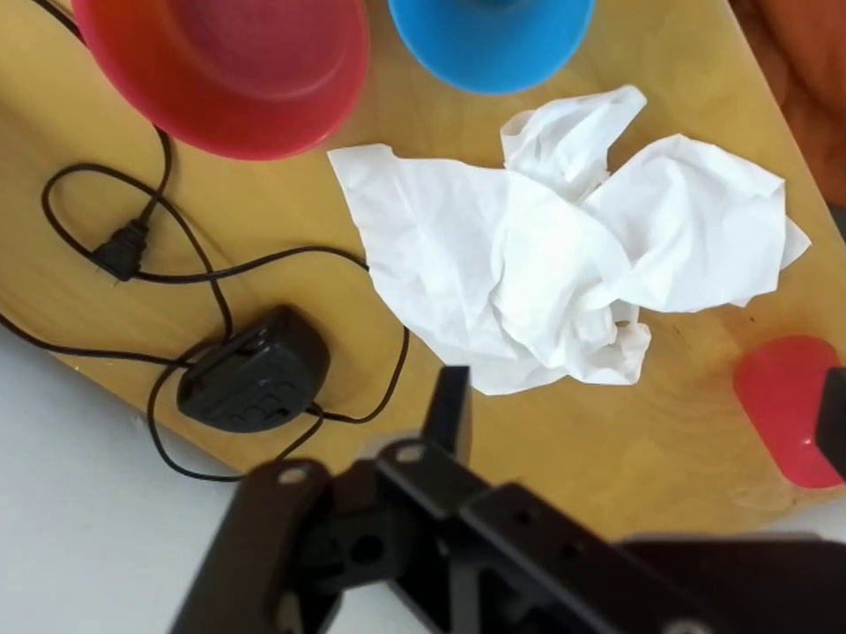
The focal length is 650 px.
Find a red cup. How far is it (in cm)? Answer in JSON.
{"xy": [785, 414], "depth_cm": 42.7}
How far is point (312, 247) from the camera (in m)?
0.398
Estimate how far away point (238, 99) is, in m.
0.326
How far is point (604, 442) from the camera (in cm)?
52.2
